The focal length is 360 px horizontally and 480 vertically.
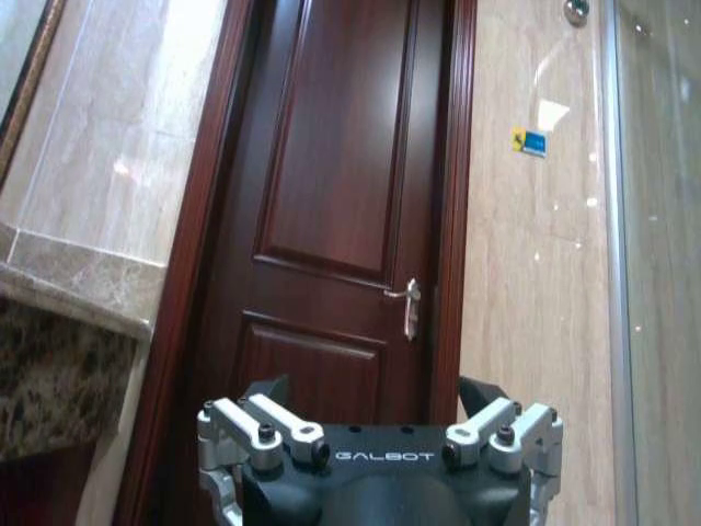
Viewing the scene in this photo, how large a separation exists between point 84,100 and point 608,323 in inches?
66.62

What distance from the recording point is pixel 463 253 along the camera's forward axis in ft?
3.569

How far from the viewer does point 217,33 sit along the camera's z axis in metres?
1.148

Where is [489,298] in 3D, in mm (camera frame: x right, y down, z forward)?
(411, 75, 1093)

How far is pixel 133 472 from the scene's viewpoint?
2.760 ft

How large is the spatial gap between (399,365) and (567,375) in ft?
1.693

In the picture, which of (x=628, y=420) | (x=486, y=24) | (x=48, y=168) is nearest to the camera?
(x=48, y=168)

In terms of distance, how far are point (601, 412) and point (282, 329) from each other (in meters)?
0.996

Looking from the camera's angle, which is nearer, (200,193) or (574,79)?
(200,193)

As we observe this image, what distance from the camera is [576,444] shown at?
1.042 m

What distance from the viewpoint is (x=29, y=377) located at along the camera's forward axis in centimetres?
56.4

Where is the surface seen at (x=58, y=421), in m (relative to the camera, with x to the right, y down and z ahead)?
(-0.546, 0.214, 0.645)

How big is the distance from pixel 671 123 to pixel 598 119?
1.050 feet

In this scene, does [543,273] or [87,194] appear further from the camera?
[543,273]

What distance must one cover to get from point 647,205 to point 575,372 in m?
0.560

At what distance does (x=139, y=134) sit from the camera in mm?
1034

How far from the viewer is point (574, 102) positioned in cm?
130.3

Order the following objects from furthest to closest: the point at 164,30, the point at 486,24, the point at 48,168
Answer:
the point at 486,24 > the point at 164,30 > the point at 48,168

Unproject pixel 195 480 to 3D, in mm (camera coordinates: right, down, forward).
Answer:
(-425, 426, 931)

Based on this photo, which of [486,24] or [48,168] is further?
[486,24]

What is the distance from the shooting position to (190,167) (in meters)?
1.036

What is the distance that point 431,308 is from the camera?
1110 millimetres

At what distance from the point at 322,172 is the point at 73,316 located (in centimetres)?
76.9
